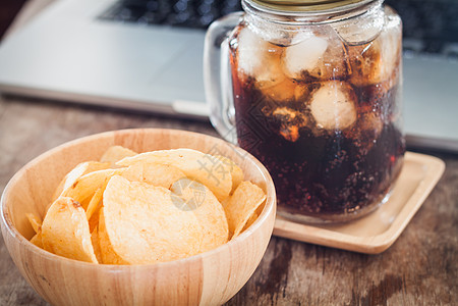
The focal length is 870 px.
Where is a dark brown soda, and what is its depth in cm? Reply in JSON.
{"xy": [323, 154], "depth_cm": 39.7}
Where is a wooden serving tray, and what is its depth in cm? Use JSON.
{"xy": [380, 219], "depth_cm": 42.8}
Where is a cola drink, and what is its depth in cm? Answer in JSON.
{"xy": [323, 114], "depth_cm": 38.8}
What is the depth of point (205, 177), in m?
0.379
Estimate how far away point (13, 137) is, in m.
0.531
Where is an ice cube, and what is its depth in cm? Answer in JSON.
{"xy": [377, 55], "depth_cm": 39.2}
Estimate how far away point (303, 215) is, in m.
0.419
